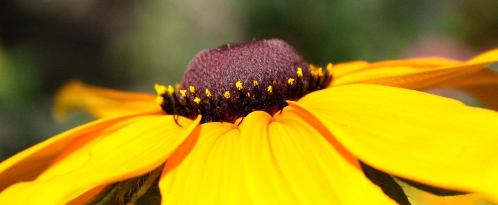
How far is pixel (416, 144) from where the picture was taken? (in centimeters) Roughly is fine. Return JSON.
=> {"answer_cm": 6}
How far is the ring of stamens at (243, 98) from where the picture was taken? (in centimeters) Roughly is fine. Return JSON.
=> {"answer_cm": 8}
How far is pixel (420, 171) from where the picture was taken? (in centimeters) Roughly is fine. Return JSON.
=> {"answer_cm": 6}
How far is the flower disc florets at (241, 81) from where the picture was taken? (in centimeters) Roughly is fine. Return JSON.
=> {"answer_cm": 8}
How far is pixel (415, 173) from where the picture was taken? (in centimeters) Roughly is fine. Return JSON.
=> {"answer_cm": 6}
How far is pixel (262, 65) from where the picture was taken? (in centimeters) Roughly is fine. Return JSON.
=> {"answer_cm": 8}
